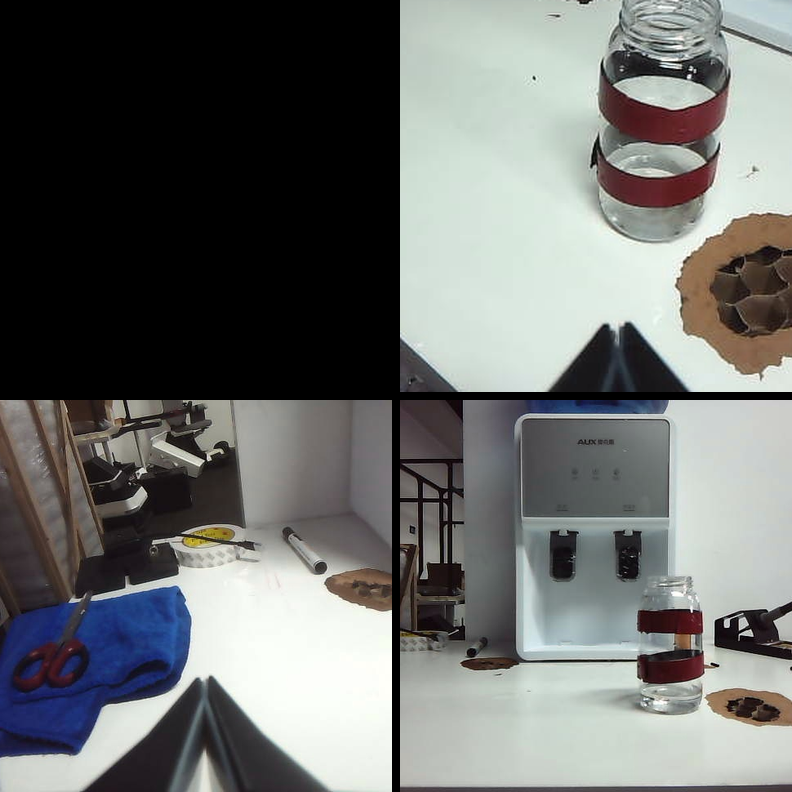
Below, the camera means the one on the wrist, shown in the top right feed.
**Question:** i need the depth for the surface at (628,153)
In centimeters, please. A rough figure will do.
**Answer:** 30 cm

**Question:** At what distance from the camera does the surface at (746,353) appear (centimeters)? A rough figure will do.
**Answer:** 29 cm

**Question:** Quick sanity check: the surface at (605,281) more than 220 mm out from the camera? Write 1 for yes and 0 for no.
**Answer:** 1

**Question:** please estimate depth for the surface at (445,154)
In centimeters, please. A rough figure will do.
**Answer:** 40 cm

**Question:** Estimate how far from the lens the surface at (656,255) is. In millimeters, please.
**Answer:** 334 mm

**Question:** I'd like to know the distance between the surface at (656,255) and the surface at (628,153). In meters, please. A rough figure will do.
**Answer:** 0.07 m

